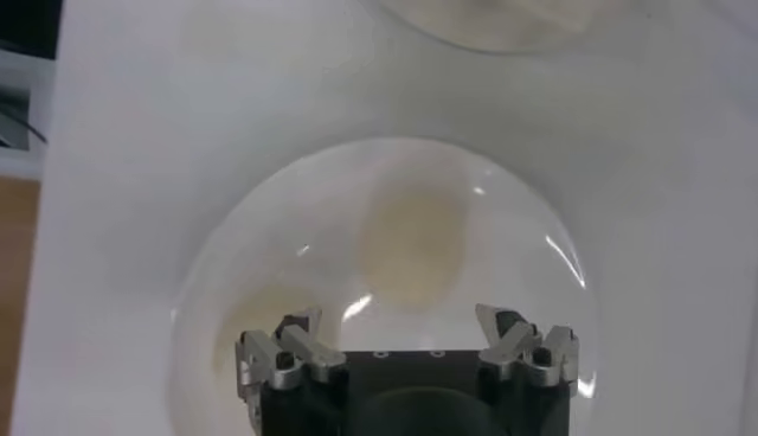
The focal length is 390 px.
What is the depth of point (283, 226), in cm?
27.0
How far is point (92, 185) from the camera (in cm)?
25.5
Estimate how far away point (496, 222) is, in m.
0.300
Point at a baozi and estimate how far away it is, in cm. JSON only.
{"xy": [409, 244], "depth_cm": 29.0}
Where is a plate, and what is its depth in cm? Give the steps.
Pixel: (539, 256)
Endpoints: (181, 304), (574, 250)
Size in pixels = sqrt((574 - 181)^2 + (304 - 250)^2) = 397 px
True size ≈ 29.2 cm
Depth = focal length * true size / size in pixels = 390 * 29.2 / 397 = 28.7 cm
